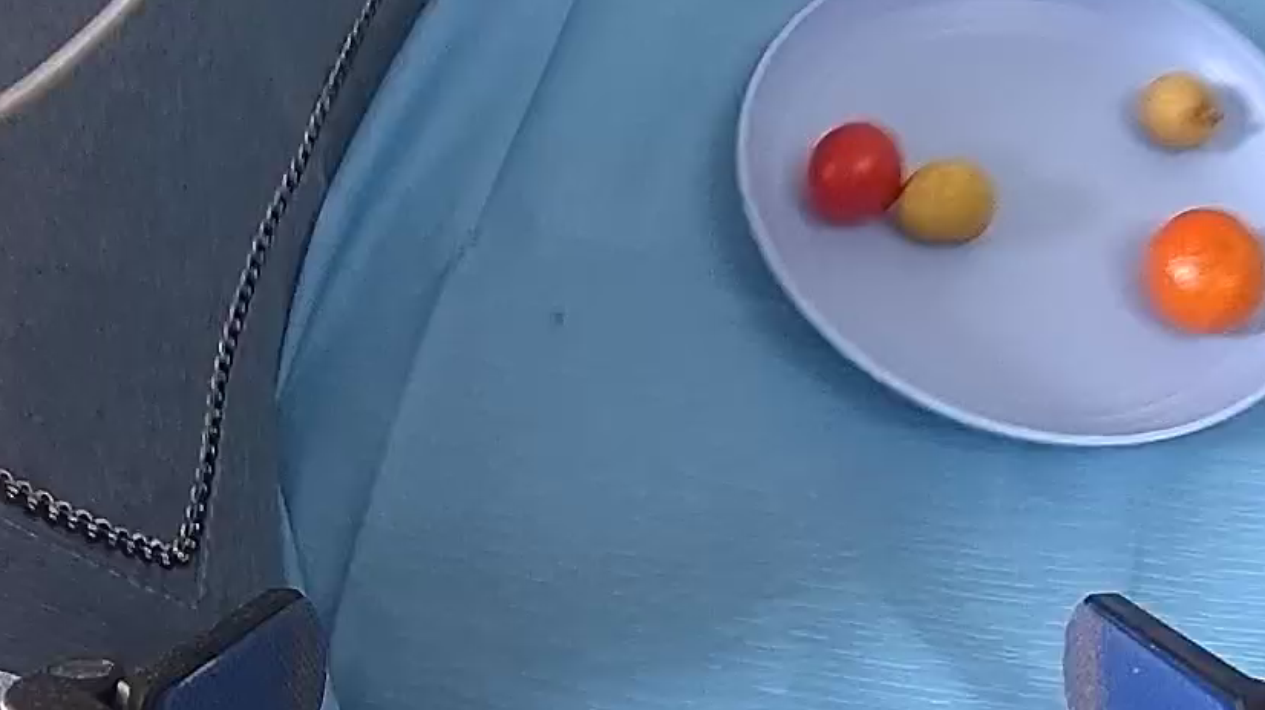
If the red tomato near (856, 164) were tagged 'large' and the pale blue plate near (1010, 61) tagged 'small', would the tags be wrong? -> Yes.
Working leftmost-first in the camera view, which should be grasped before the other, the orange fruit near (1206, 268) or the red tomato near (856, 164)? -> The red tomato.
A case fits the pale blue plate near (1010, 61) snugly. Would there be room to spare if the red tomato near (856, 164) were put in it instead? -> Yes.
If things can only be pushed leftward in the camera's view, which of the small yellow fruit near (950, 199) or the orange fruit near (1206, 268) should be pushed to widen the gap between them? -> The small yellow fruit.
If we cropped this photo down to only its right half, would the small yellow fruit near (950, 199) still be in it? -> Yes.
